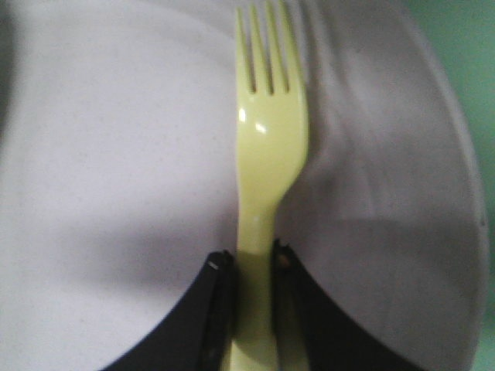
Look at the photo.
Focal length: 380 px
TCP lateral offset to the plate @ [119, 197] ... Left by 1.8 inches.
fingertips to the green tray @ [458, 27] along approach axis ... 1.2 inches.
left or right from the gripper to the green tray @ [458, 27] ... Right.
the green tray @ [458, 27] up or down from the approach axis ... Up.
